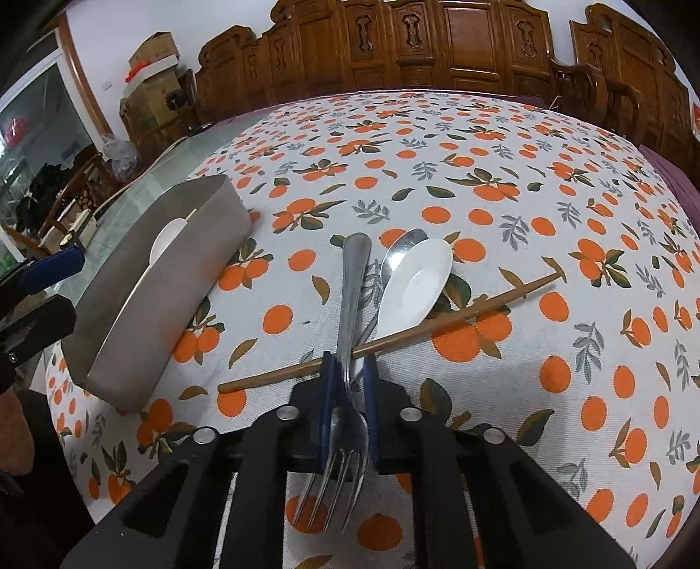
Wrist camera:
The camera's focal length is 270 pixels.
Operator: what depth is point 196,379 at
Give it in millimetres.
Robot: roughly 150 millimetres
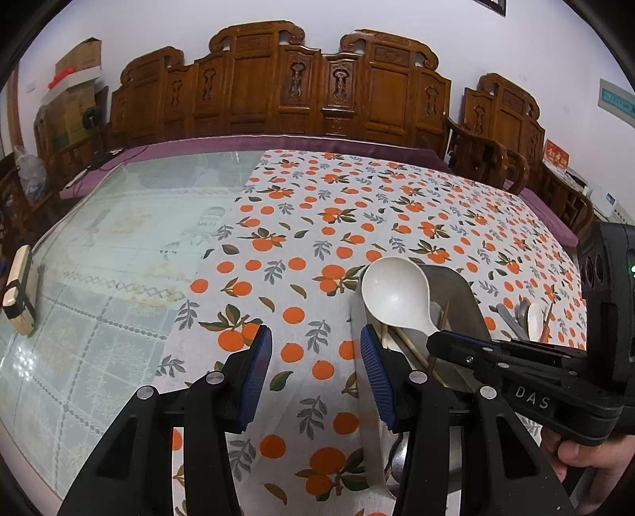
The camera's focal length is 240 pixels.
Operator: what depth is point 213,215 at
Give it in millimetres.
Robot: roughly 371 millimetres
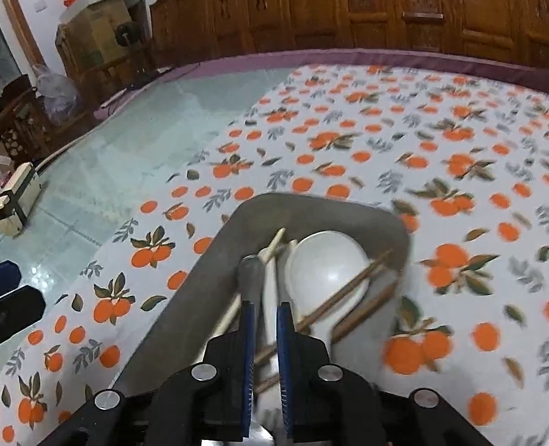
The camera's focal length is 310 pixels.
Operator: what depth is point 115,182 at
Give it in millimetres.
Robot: roughly 446 millimetres
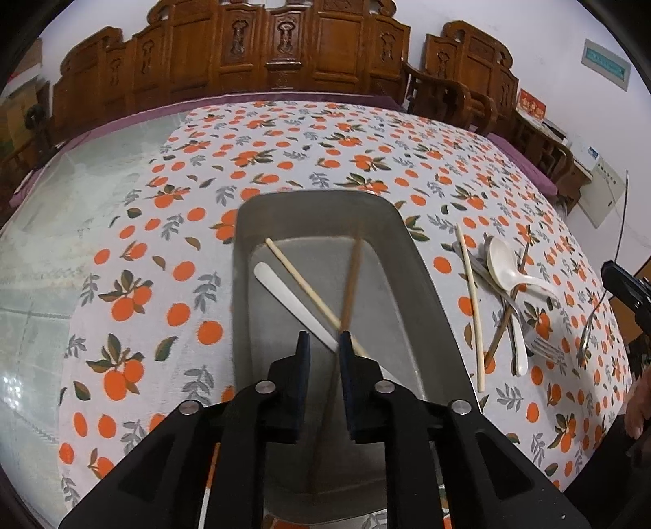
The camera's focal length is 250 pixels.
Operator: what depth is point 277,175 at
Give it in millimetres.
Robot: roughly 287 millimetres
